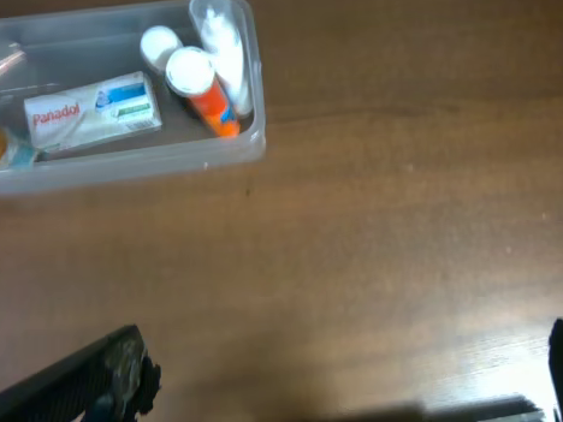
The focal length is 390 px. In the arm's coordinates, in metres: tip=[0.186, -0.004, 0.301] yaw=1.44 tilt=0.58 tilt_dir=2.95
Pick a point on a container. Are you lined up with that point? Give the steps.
Container: pixel (27, 57)
Spot straight below the gripper: (322, 283)
Error right in the picture ≈ -0.285 m
Error up in the picture ≈ 0.214 m
Picture right, in the arm's axes = (cos(yaw), sin(yaw)) = (cos(1.44), sin(1.44)) = (0.130, 0.991)
Picture up, in the arm's axes = (-sin(yaw), cos(yaw)) = (-0.991, 0.130)
Move = error right × picture right + error up × picture up = -0.285 × (0.130, 0.991) + 0.214 × (-0.991, 0.130) = (-0.249, -0.255) m
New position = tip + move = (0.186, -0.004) + (-0.249, -0.255) = (-0.063, -0.259) m
Distance to move = √((-0.249)² + (-0.255)²) = 0.356 m
Lined up (within 0.02 m)? 0.356 ≥ 0.02, so no
